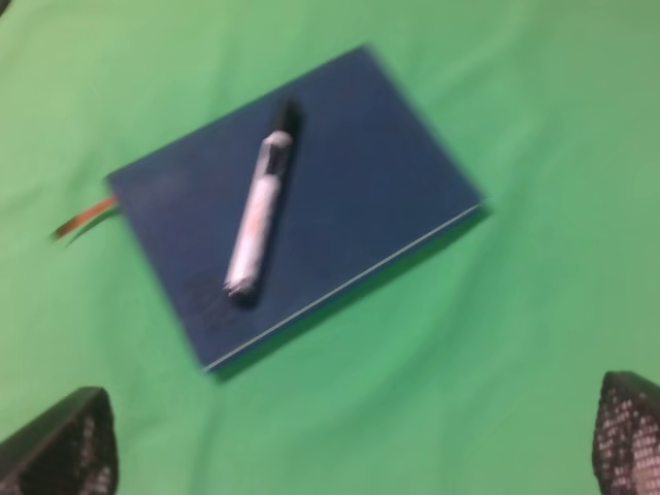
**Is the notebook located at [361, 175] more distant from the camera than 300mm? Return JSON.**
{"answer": true}

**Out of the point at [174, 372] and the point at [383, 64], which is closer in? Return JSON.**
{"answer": "point at [174, 372]"}

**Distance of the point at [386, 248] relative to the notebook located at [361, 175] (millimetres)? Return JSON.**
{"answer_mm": 56}

